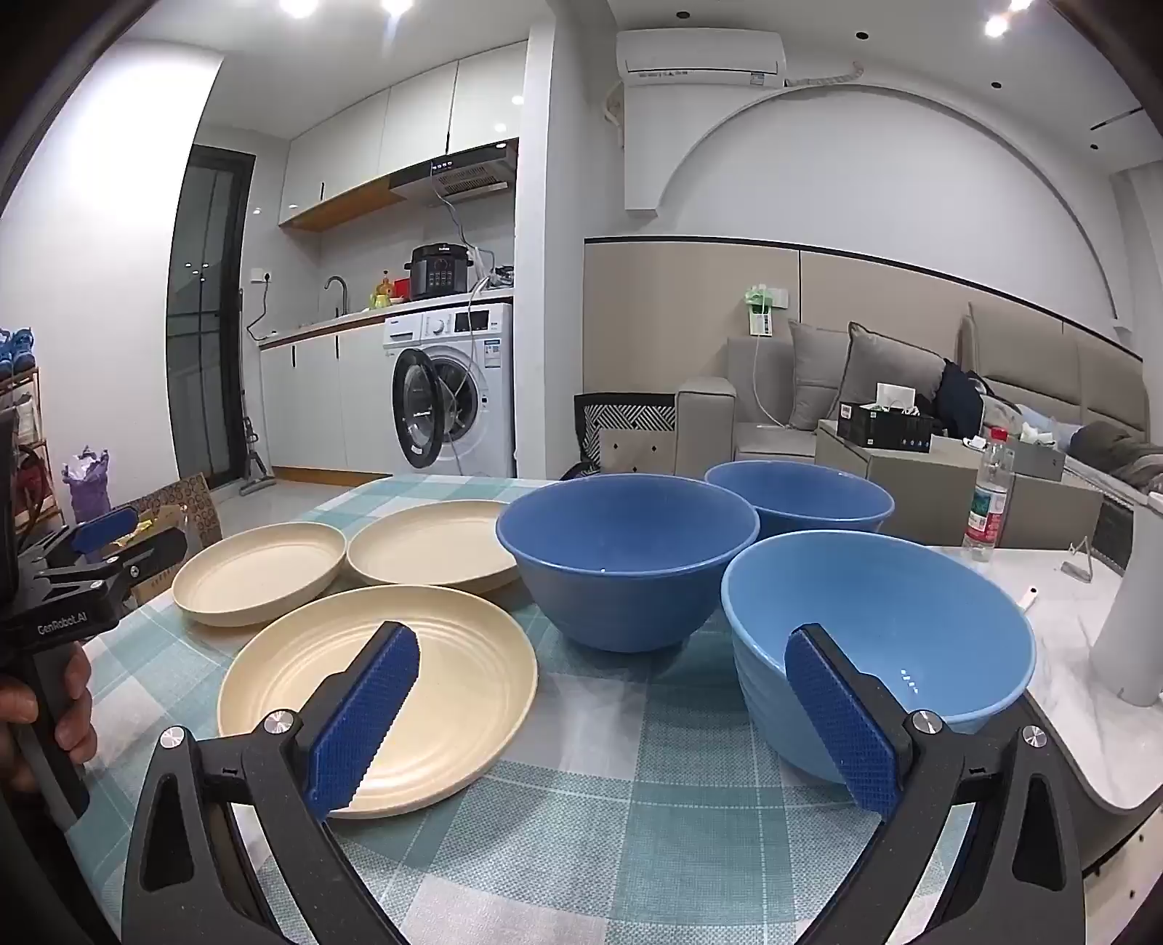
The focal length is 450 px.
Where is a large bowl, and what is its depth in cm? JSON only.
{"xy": [624, 559], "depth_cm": 34.5}
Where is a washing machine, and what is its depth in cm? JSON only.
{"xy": [450, 359], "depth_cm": 164.2}
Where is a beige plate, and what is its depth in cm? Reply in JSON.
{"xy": [470, 697], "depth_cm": 22.8}
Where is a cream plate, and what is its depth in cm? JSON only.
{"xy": [437, 543], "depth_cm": 43.9}
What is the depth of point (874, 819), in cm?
13.9
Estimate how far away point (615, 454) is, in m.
2.219
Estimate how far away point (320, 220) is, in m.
2.021
